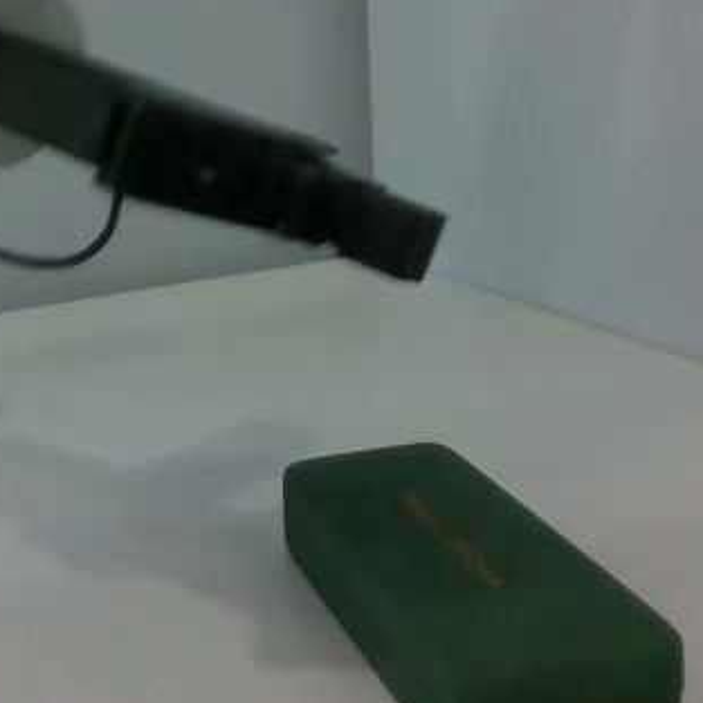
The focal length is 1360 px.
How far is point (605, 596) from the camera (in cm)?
37.0
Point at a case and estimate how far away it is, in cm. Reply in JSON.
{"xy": [488, 614], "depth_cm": 36.6}
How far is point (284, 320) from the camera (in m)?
0.752
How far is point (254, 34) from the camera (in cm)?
83.4
